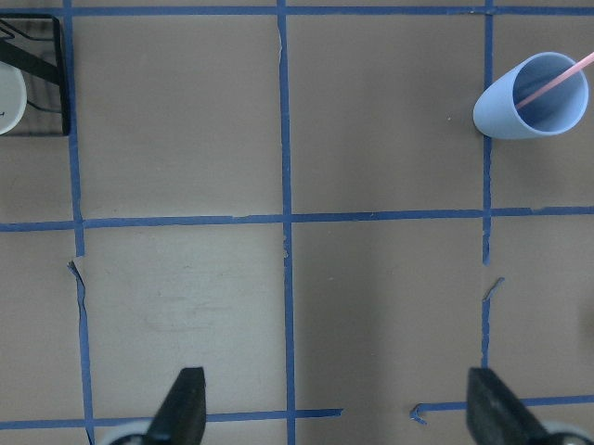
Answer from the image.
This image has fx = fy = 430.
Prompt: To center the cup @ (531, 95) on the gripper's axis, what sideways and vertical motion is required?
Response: Right by 24.1 cm, up by 16.5 cm

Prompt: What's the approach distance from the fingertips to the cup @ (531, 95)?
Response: About 32.6 cm

